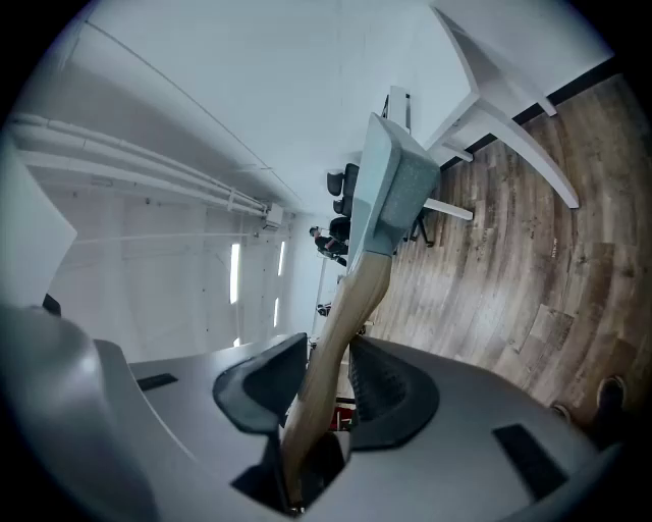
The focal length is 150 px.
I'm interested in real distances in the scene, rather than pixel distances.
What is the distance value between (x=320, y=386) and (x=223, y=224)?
13.439ft

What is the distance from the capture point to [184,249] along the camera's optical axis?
2.34m

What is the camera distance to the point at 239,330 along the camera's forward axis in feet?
13.93

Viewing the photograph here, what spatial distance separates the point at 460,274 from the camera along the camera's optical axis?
971 millimetres

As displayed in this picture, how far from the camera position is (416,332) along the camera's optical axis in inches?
55.77

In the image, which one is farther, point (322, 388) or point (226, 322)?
point (226, 322)

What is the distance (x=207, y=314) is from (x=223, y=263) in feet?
4.28

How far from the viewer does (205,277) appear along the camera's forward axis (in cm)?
289.9

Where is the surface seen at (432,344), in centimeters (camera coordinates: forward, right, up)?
(110.5, 92.8, -74.9)

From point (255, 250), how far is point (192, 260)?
7.158ft

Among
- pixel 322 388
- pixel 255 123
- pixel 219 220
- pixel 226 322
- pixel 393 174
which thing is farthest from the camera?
pixel 226 322

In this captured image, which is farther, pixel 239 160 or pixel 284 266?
pixel 284 266

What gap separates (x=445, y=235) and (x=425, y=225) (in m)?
0.43

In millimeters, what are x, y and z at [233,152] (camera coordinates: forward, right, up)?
(1608, -1242, 1421)

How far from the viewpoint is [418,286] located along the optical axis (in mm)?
1596

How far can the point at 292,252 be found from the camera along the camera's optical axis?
562.3 centimetres

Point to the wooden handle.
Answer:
(341, 305)

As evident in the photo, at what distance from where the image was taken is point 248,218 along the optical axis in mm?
3872
